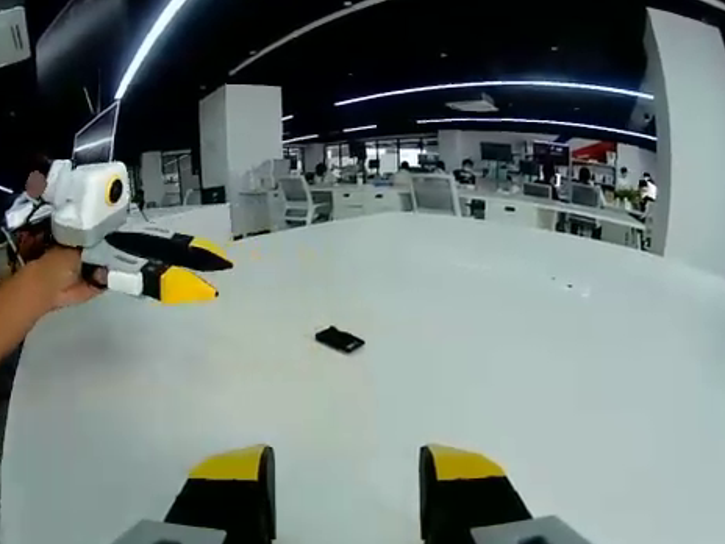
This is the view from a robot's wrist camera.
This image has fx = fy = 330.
**Question:** Give the depth of the spot at (541, 102) relative to the camera. I need it in mm. Roughly is fine. Don't use digits.
**Answer:** Four thousand two hundred sixty-eight millimetres

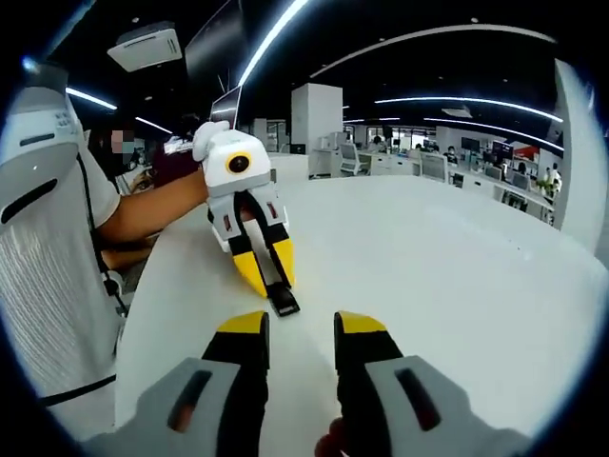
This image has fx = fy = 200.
**Question:** Give the depth of the spot at (367, 238) relative to the camera. I need it in mm. Roughly is fine. Don't use digits.
**Answer:** Three hundred nine millimetres

